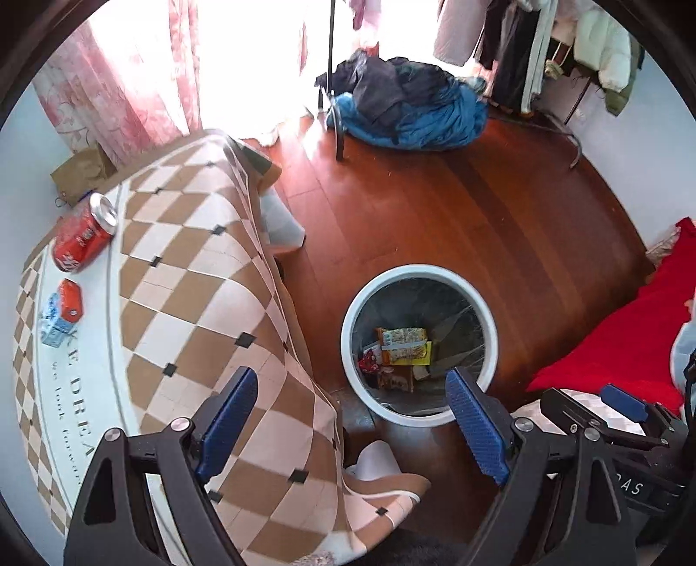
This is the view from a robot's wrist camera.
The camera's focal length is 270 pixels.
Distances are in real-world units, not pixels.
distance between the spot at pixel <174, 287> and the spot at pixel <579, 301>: 110.1 cm
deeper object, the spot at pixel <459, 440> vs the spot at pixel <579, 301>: the spot at pixel <579, 301>
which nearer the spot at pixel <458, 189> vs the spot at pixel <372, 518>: the spot at pixel <372, 518>
